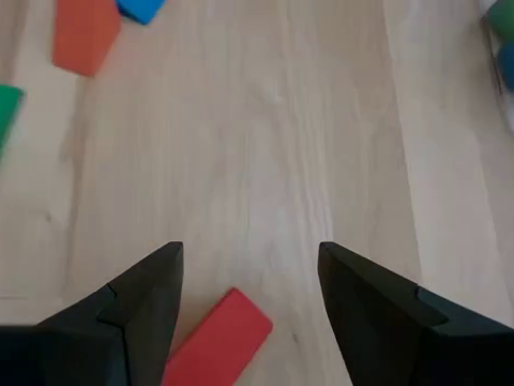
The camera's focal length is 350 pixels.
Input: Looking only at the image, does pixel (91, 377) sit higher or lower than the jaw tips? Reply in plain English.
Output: In the image, pixel (91, 377) appears lower than the jaw tips.
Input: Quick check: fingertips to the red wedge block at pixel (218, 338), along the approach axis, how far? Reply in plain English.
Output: The gripper's remaining advance to be level with the red wedge block at pixel (218, 338) is 31mm.
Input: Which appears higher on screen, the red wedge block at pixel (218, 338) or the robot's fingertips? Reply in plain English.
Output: The robot's fingertips are higher in the picture.
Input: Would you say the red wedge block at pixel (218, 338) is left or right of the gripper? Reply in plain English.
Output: To center on the red wedge block at pixel (218, 338), the arm must translate left.
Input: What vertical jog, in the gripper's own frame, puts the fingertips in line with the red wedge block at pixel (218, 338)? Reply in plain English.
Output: The gripper's vertical error to the red wedge block at pixel (218, 338), expressed in its own frame, is 63mm down.
